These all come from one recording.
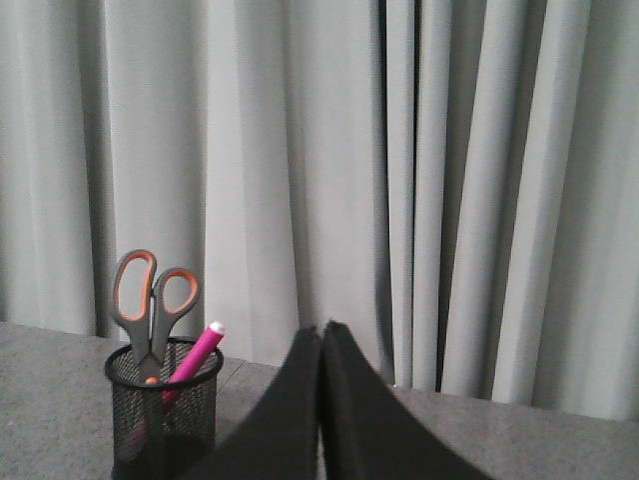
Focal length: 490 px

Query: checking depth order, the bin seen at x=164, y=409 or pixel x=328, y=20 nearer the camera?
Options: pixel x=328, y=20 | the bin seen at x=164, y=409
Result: the bin seen at x=164, y=409
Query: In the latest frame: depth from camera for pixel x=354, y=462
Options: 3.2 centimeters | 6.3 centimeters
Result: 6.3 centimeters
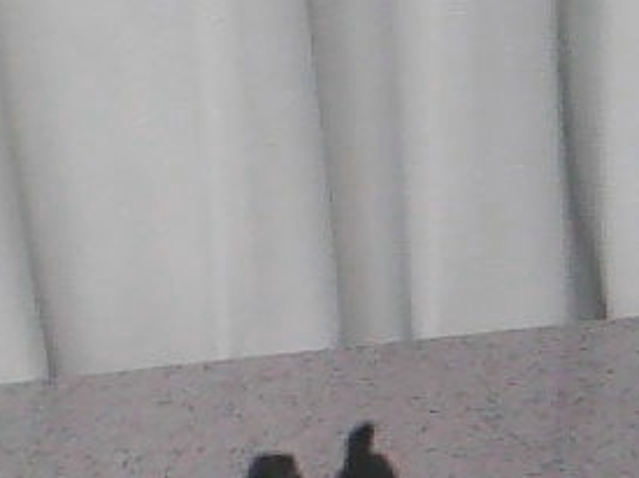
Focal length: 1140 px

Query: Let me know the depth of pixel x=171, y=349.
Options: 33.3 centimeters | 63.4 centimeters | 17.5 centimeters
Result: 63.4 centimeters
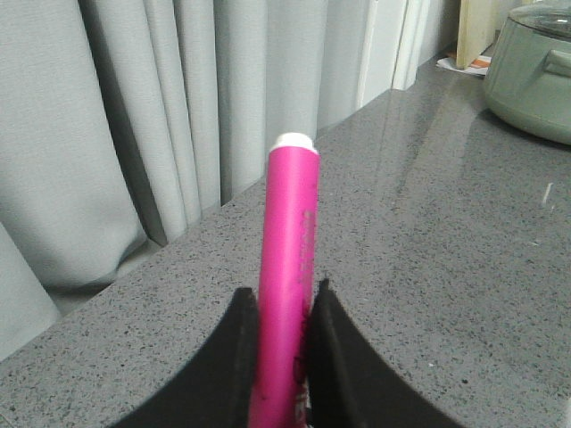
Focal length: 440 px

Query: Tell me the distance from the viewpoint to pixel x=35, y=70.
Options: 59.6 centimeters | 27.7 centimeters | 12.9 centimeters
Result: 27.7 centimeters
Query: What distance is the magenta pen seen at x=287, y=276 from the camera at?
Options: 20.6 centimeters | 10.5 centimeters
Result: 10.5 centimeters
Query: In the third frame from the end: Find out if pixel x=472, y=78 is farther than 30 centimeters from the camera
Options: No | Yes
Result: Yes
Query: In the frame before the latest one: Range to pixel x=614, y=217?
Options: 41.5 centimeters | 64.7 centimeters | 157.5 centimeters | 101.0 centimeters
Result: 64.7 centimeters
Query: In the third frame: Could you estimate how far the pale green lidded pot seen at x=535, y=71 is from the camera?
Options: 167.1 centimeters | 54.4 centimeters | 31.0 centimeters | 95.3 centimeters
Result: 54.4 centimeters
